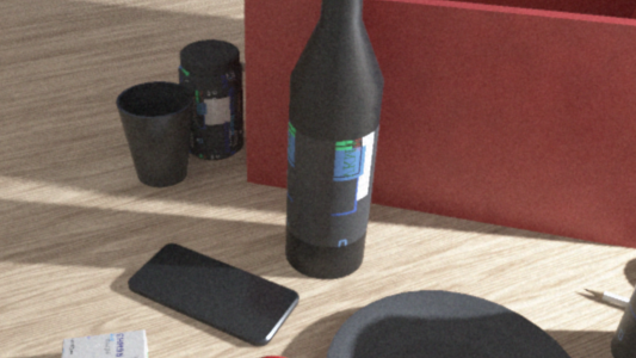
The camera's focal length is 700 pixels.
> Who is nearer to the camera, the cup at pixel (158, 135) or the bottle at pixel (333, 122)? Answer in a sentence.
Between the cup at pixel (158, 135) and the bottle at pixel (333, 122), the one more in the foreground is the bottle.
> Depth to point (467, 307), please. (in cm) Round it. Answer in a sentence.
In camera coordinates, point (467, 307) has a depth of 61 cm.
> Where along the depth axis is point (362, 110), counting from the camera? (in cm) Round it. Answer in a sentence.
Judging by eye, point (362, 110) is 55 cm from the camera.
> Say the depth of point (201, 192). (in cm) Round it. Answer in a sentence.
The camera sees point (201, 192) at a depth of 75 cm.
